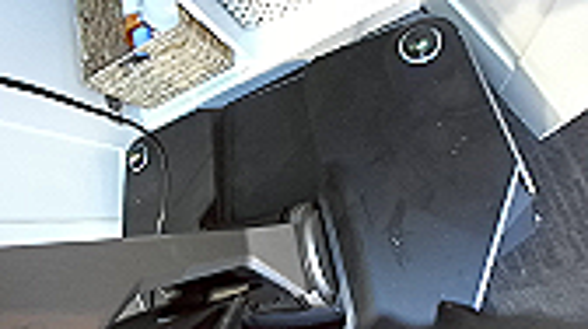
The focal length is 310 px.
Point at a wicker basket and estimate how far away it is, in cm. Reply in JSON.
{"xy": [190, 57], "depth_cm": 71.8}
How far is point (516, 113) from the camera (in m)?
0.556
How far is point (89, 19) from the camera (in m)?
0.805
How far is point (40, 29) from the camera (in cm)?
71.0
